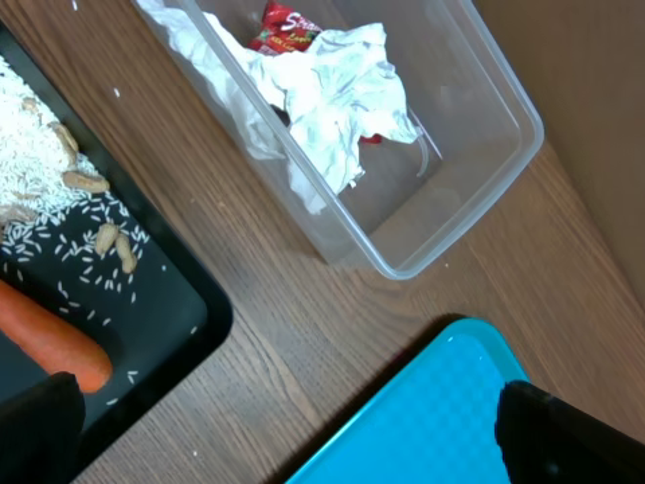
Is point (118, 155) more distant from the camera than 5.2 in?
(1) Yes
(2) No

1

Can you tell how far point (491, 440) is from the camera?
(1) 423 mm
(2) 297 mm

1

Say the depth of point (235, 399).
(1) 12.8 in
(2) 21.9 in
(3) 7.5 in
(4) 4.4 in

1

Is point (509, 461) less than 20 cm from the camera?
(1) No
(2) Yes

2

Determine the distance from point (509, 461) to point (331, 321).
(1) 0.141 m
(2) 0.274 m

2

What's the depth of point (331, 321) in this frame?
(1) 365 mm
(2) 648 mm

1

